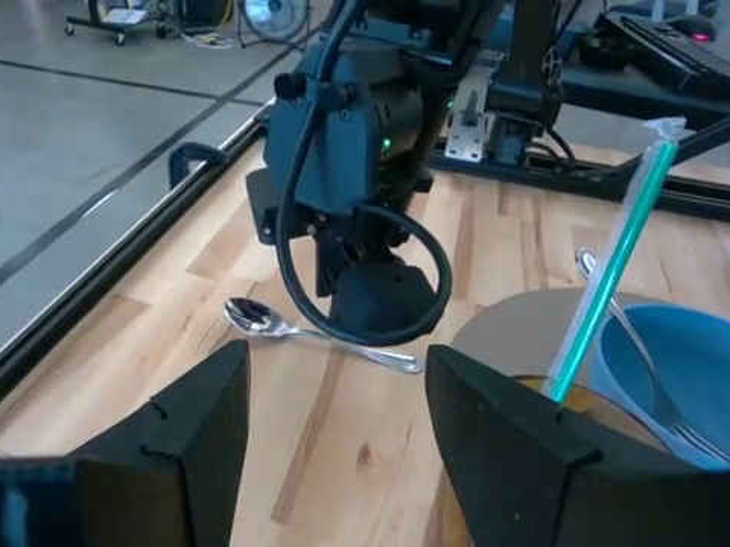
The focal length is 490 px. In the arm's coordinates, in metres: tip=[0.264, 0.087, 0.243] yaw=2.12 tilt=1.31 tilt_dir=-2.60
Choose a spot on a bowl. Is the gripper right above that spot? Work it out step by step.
Bowl: pixel (718, 362)
Where the gripper would land: below the picture
Gap right in the picture: about 0.323 m
Gap up in the picture: about 0.199 m
Picture right, in the arm's axes = (cos(yaw), sin(yaw)) = (cos(2.12), sin(2.12)) = (-0.522, 0.853)
Picture up, in the arm's axes = (-sin(yaw), cos(yaw)) = (-0.853, -0.522)
Move = gap right * picture right + gap up * picture up = 0.323 * (-0.522, 0.853) + 0.199 * (-0.853, -0.522) = (-0.338, 0.172) m
New position = tip + move = (0.264, 0.087) + (-0.338, 0.172) = (-0.074, 0.259) m
Length of the move = sqrt((-0.338)^2 + 0.172^2) = 0.379 m
Lined up (within 0.02 m)? 0.379 >= 0.02, so no
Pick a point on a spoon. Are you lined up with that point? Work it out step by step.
Spoon: pixel (256, 319)
Where the gripper would land: below the picture
Gap right in the picture: about -0.044 m
Gap up in the picture: about 0.259 m
Picture right, in the arm's axes = (cos(yaw), sin(yaw)) = (cos(2.12), sin(2.12)) = (-0.522, 0.853)
Picture up, in the arm's axes = (-sin(yaw), cos(yaw)) = (-0.853, -0.522)
Move = gap right * picture right + gap up * picture up = -0.044 * (-0.522, 0.853) + 0.259 * (-0.853, -0.522) = (-0.198, -0.173) m
New position = tip + move = (0.264, 0.087) + (-0.198, -0.173) = (0.066, -0.086) m
Length of the move = sqrt((-0.198)^2 + (-0.173)^2) = 0.263 m
Lined up (within 0.02 m)? 0.263 >= 0.02, so no
